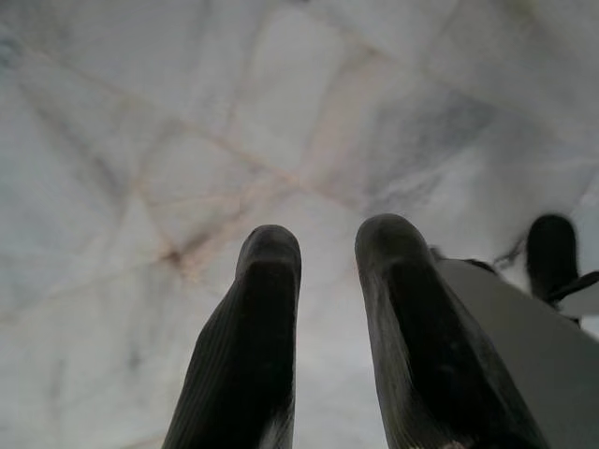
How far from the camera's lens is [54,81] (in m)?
0.801

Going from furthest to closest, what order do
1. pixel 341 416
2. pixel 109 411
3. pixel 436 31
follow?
pixel 109 411, pixel 341 416, pixel 436 31

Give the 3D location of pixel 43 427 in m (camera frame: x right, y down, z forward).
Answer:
(-0.566, 0.429, 0.814)

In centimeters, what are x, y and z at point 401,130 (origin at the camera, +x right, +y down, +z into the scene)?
(15.6, -15.9, 61.5)

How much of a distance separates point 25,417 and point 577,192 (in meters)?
1.159

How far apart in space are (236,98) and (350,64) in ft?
0.654

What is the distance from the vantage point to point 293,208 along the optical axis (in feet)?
2.128

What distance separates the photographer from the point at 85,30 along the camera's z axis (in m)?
0.784

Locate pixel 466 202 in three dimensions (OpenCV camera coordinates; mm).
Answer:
(260, -42, 614)

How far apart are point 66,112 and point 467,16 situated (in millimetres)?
775

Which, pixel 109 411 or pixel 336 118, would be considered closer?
pixel 336 118

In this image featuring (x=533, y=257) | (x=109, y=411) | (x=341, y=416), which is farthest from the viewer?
(x=109, y=411)

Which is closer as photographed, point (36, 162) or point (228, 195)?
point (228, 195)

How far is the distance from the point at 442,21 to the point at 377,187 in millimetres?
279

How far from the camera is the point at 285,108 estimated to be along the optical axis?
0.635 meters

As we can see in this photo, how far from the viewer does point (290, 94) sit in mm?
632

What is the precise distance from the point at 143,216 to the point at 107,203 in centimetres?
8.8

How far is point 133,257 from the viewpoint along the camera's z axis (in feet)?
2.309

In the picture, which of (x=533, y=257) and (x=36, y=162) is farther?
(x=36, y=162)

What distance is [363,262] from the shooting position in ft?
0.297

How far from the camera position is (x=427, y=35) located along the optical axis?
597mm

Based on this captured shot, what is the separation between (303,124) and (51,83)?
584 mm

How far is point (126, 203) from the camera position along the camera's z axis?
2.290 feet
